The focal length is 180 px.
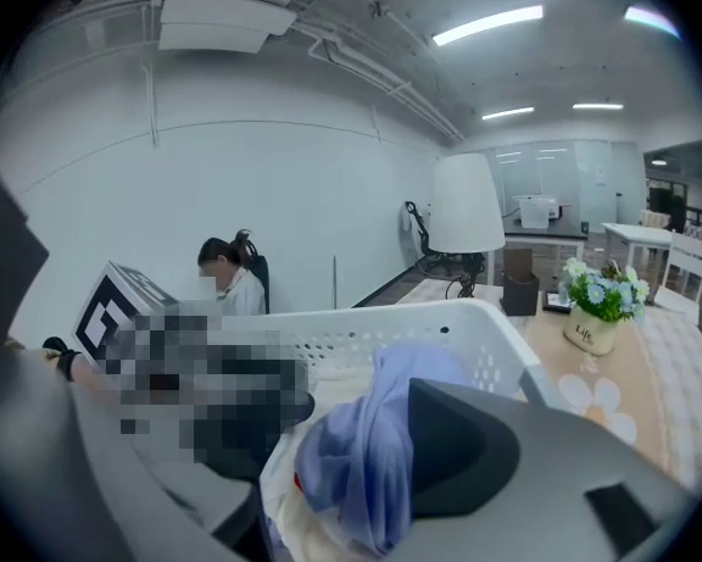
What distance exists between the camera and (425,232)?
96.07 inches

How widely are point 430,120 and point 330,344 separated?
427.1 cm

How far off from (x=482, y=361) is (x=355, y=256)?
1910mm

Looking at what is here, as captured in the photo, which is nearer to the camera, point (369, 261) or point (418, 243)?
point (369, 261)

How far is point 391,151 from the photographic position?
239.8 cm

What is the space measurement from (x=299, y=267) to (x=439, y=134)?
5.116 m

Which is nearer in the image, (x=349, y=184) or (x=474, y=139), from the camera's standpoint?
(x=349, y=184)

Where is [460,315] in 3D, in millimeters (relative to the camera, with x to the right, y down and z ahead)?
(105, 33, 161)

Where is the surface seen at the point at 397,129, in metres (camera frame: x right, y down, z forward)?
(0.770, -2.515, 2.507)

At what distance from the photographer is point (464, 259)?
355 millimetres

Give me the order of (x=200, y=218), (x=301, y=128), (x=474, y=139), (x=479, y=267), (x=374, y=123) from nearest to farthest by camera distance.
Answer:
(x=479, y=267) < (x=200, y=218) < (x=301, y=128) < (x=374, y=123) < (x=474, y=139)

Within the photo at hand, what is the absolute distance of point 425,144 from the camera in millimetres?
3195

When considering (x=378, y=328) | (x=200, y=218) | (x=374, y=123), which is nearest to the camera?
(x=378, y=328)

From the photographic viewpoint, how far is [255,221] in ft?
4.212

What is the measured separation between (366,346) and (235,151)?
1.657m

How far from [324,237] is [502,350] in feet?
5.662

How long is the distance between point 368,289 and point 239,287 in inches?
62.79

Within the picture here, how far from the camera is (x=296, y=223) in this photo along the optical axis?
152.4 cm

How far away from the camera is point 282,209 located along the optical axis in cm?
142.0

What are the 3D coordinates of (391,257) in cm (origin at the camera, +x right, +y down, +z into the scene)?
(56.1, -32.0, 248.2)

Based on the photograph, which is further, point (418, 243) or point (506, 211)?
point (506, 211)

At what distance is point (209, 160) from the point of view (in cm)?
98.6

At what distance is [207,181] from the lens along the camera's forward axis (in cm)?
100.9
